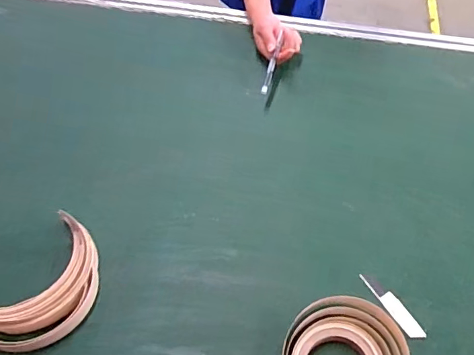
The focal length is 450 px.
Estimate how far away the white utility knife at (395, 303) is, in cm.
57.9
